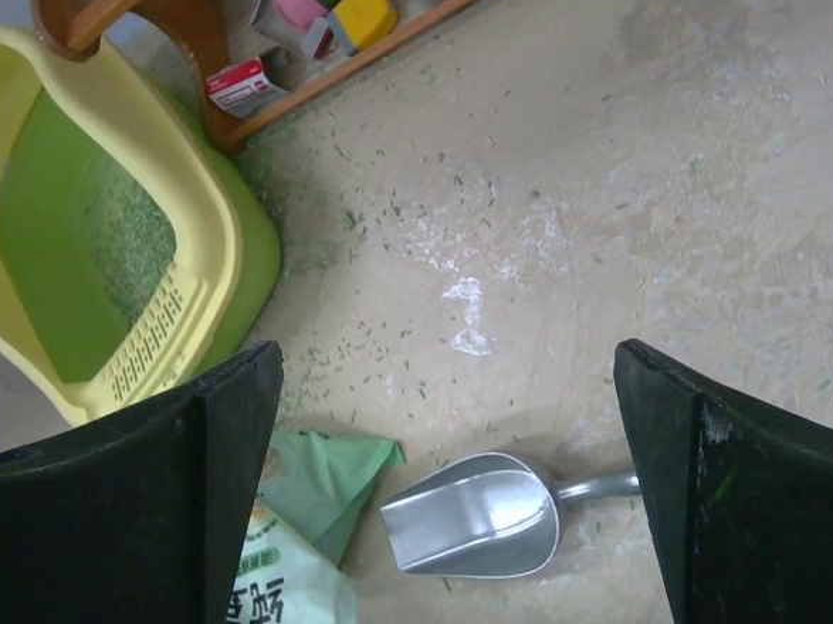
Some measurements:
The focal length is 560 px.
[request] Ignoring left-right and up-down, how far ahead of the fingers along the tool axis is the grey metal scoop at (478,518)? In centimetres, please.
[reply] 4.2
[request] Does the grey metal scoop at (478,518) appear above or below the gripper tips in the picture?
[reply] below
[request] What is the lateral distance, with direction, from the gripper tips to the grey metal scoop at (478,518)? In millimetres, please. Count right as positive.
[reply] 21
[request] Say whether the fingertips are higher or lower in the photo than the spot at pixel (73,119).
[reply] lower
